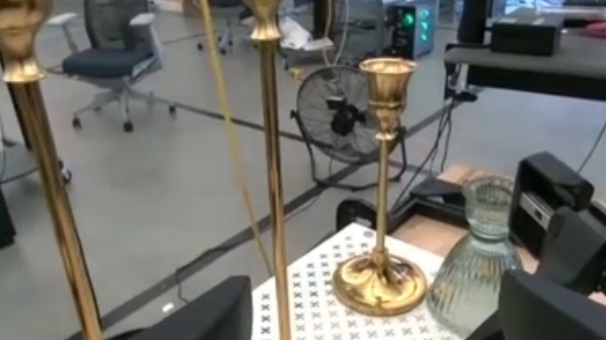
I want to know how far the spot at pixel [432, 77] is from the spot at pixel [48, 322]. Give it in cm. No need to be exact. Reply in plain English.
The distance from the spot at pixel [432, 77] to the spot at pixel [48, 322] is 333 centimetres.
What distance separates the spot at pixel [390, 4] from the camera in cm? No need to be exact. Reply in plain English.
In this image, the depth of the spot at pixel [390, 4] is roughly 487 centimetres.
Could you estimate how far the spot at pixel [48, 322] is from the camera in cm? No need to be exact. Reply in plain English.
From where the picture was taken, the spot at pixel [48, 322] is about 183 centimetres away.
From the camera, how far is the spot at pixel [349, 134] in cm? No need to be exact. Reply in plain English.
The spot at pixel [349, 134] has a depth from the camera of 268 centimetres.
How far away from the viewer does the spot at pixel [432, 77] sit in cm? No need to be exact. Reply in plain English.
The image puts the spot at pixel [432, 77] at a depth of 423 centimetres.
